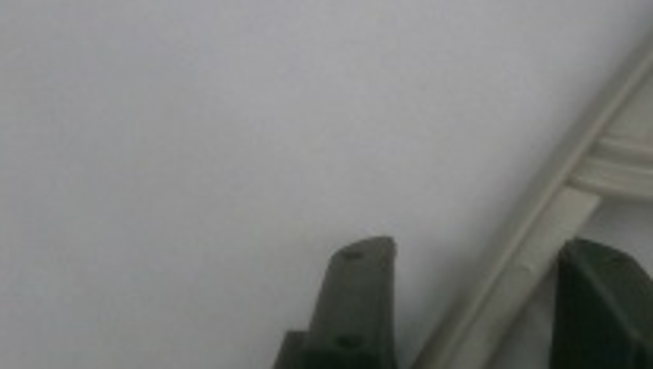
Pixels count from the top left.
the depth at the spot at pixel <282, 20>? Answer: about 5 inches
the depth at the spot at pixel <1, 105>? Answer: about 5 inches
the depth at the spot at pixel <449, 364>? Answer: about 3 inches
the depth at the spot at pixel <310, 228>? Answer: about 4 inches
